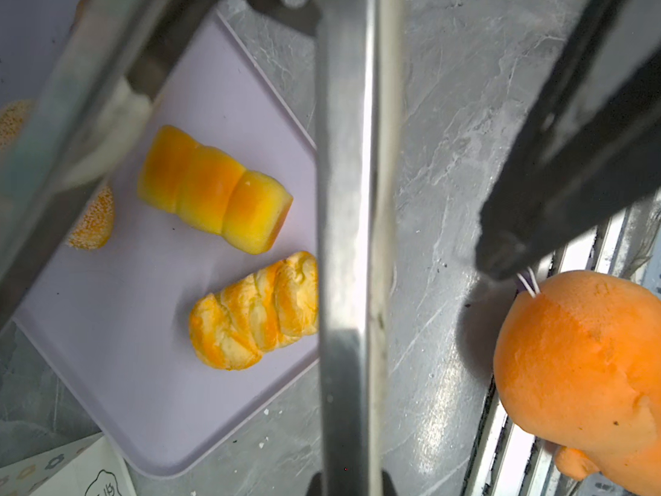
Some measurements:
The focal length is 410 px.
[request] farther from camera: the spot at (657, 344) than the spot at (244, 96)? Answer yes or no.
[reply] No.
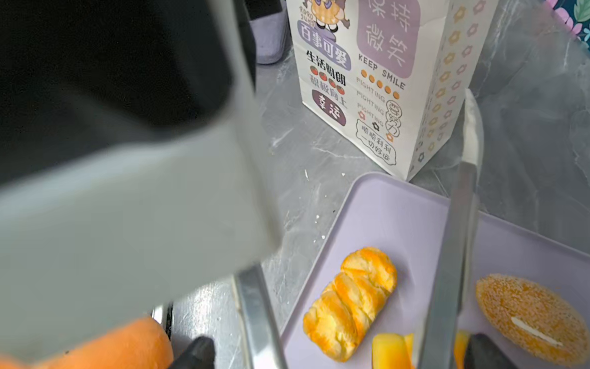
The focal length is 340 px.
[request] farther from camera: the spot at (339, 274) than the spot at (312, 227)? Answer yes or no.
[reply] No.
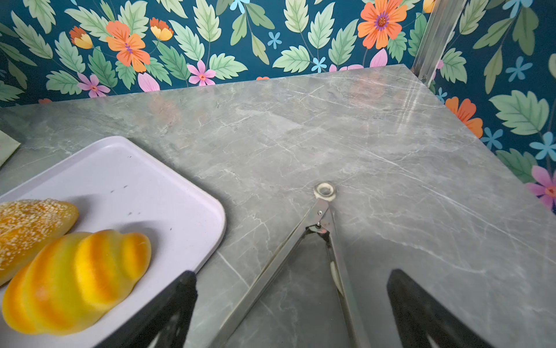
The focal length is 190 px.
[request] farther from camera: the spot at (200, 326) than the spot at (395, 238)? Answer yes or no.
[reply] No.
